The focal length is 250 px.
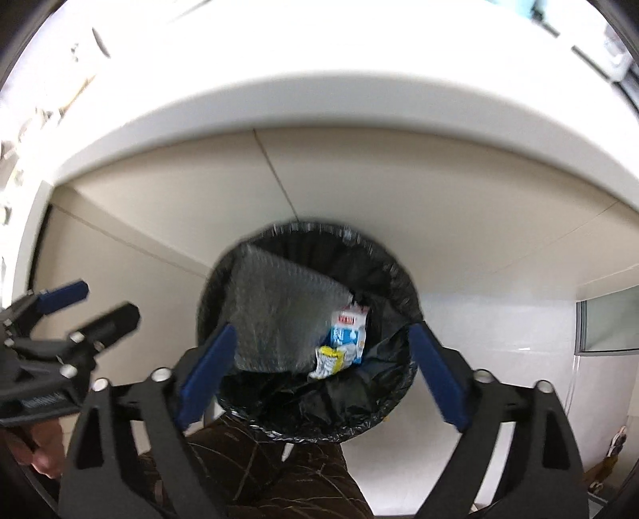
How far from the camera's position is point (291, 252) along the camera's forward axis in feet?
1.111

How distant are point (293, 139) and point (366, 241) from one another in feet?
0.497

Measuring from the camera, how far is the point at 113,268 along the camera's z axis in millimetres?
402

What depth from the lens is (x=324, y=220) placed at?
31.0 cm

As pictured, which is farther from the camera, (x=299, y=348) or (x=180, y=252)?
(x=180, y=252)

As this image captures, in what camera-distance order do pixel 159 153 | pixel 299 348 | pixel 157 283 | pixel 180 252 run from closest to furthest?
pixel 159 153
pixel 299 348
pixel 157 283
pixel 180 252

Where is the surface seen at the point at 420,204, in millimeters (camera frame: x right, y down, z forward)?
(97, -57, 234)

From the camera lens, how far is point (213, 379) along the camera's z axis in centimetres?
8.2

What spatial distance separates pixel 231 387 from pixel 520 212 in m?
0.401

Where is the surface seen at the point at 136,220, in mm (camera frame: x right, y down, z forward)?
(-407, -86, 411)

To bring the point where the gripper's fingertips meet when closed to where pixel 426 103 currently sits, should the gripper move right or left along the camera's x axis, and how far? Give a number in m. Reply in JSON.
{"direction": "right", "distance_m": 0.051}

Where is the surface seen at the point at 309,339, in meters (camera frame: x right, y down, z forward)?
(-0.027, 0.135, 0.406)

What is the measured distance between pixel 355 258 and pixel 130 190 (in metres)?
0.347

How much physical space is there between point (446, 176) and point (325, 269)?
0.796 ft

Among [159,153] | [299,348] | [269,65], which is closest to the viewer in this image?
[269,65]

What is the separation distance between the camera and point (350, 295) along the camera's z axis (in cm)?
44.6

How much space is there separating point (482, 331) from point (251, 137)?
95.7 cm

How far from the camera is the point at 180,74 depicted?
0.383ft

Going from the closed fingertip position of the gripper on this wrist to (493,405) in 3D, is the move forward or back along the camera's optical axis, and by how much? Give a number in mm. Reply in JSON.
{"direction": "back", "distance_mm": 78}

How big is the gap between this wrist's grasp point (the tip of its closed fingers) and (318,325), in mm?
298

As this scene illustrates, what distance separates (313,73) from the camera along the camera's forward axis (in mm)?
95

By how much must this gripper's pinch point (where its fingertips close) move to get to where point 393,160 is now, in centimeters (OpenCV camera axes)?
(5.3, -11.5, 5.0)

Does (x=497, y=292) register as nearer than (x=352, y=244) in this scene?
No

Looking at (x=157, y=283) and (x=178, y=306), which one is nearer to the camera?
(x=157, y=283)

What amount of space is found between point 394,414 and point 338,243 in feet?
2.501

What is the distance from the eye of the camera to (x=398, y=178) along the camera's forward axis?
20.1 centimetres

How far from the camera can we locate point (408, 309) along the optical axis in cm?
26.3
